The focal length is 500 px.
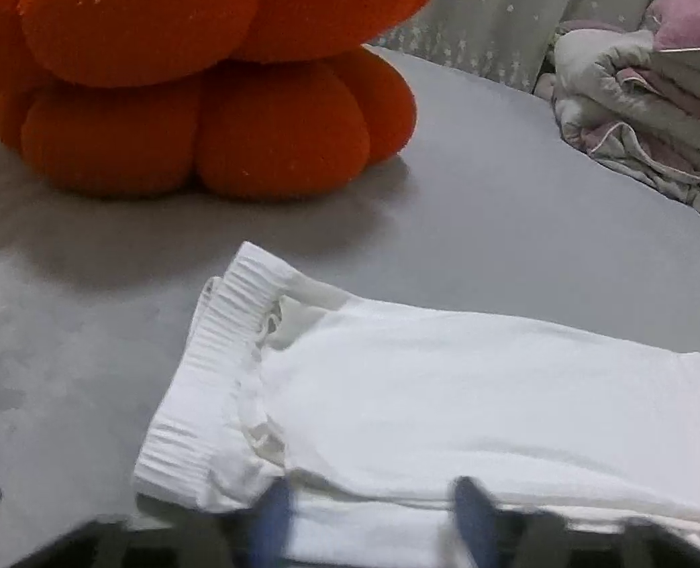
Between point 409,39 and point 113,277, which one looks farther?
point 409,39

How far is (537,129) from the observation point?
0.791 meters

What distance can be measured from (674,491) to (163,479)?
0.221 meters

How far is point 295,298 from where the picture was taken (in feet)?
0.720

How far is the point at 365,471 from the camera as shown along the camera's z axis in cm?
16.6

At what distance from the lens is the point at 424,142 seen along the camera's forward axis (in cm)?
52.9

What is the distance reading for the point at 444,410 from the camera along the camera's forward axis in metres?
0.200

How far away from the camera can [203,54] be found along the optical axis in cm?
22.3

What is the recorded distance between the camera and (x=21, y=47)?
20.0 cm

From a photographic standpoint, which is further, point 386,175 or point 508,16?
point 508,16

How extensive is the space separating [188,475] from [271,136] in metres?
0.212

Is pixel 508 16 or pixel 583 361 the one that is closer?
pixel 583 361

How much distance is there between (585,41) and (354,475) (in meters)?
1.002

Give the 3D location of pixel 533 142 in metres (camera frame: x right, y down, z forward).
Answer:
(0.265, -0.217, 0.693)

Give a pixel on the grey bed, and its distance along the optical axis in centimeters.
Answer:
[107,312], 21.5 centimeters

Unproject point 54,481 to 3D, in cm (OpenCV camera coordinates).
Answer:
(-10.2, 6.2, 14.0)

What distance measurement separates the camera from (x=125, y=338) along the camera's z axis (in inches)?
8.04
